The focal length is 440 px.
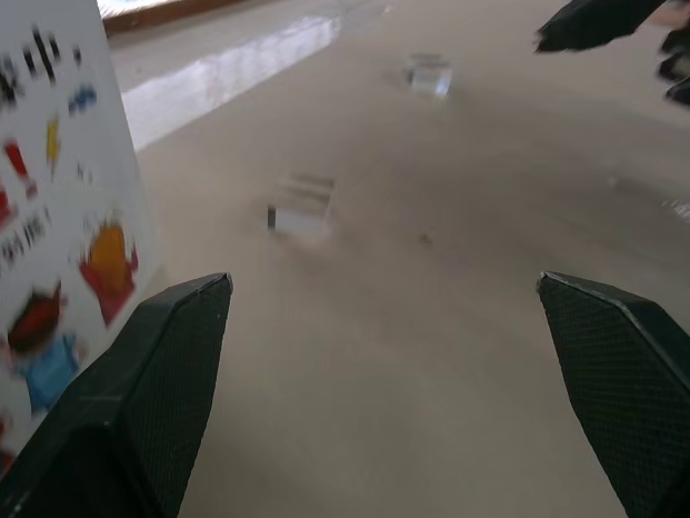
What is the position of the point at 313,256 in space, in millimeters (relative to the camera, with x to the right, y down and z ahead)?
(-15, -1, 210)

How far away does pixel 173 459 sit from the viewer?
0.068 metres

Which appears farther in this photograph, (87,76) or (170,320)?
(87,76)

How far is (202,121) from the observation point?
27.5 cm

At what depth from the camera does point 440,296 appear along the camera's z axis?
0.661ft

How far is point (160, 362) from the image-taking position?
0.065 m

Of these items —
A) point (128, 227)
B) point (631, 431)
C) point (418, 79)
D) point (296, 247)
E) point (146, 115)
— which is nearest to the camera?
point (631, 431)

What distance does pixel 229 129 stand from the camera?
0.272 metres

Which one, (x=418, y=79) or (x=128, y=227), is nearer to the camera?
(x=128, y=227)

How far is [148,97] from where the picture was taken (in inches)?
11.23

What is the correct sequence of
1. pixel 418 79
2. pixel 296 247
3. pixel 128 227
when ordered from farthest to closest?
1. pixel 418 79
2. pixel 296 247
3. pixel 128 227

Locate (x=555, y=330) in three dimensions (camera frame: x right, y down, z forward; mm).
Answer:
(46, 16, 96)

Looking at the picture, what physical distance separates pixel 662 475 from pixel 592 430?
0.018 meters

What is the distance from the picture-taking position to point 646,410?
65mm

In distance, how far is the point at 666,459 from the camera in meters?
0.061

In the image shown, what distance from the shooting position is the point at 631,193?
11.11 inches

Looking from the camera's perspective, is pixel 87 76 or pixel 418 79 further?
pixel 418 79

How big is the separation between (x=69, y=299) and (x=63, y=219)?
0.025m

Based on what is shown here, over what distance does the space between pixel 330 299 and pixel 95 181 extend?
101 mm

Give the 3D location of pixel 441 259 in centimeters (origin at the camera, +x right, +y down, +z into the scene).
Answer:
(4.8, 0.0, 21.9)

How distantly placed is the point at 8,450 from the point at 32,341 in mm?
30

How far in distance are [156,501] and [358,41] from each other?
38.9 cm

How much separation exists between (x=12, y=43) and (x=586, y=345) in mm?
135
